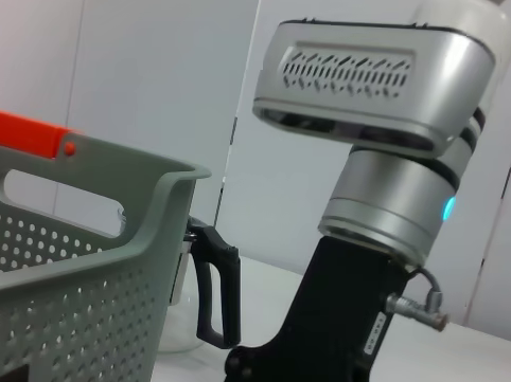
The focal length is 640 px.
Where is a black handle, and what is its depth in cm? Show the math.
Position in the image: (209, 251)
Edge pixels: (212, 227), (223, 348)
Apparent span = √((223 − 212)² + (348 − 227)²) = 121 px
Real span ≈ 10.8 cm
Depth = focal length × real span ÷ apparent span = 640 × 10.8 ÷ 121 = 57.1 cm
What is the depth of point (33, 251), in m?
0.462
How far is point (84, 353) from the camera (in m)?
0.308
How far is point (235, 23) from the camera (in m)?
0.893
